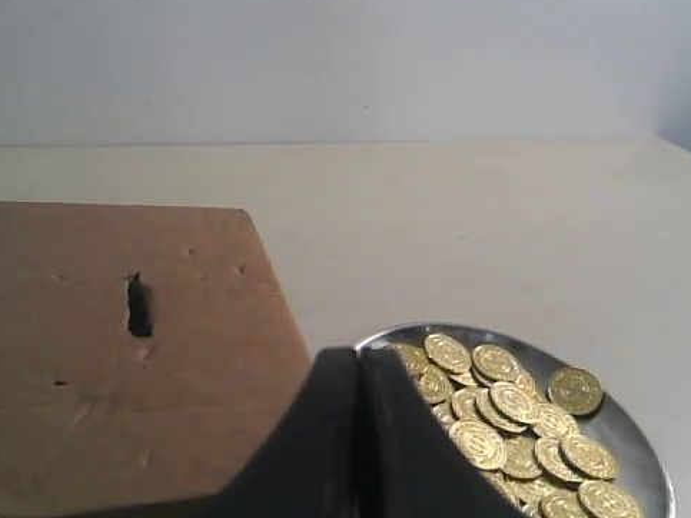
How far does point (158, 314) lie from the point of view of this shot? Roughly 300mm
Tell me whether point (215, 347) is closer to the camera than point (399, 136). Yes
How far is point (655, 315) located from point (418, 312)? Roughly 220mm
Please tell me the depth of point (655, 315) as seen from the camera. Roughly 605mm
